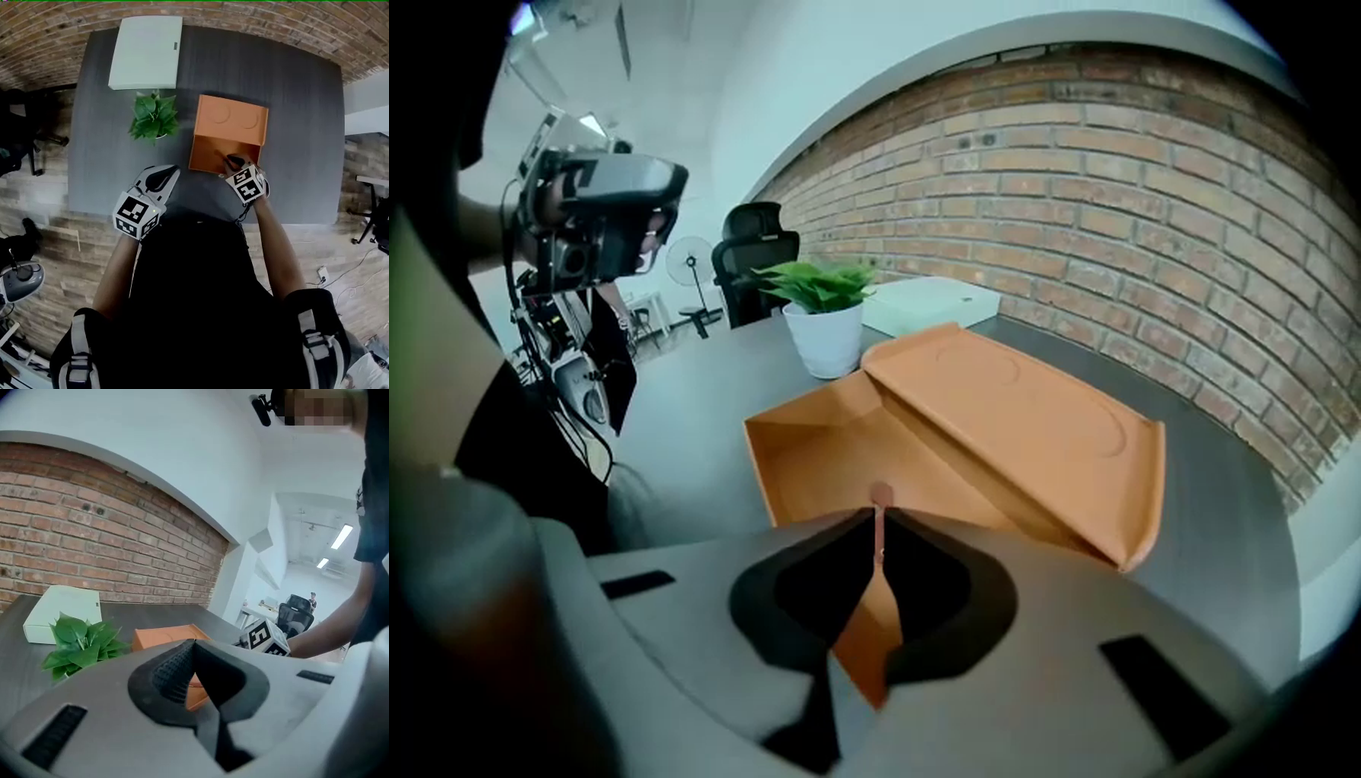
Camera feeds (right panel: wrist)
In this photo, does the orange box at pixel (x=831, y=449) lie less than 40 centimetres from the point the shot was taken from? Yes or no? Yes
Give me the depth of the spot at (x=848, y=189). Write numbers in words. Seventy-eight centimetres
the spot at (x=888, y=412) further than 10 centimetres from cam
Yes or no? Yes
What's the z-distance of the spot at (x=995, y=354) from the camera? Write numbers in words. Twenty-two centimetres
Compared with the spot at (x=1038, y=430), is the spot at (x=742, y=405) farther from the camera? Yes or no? Yes
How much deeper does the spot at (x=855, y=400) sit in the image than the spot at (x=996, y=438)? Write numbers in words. Nine centimetres
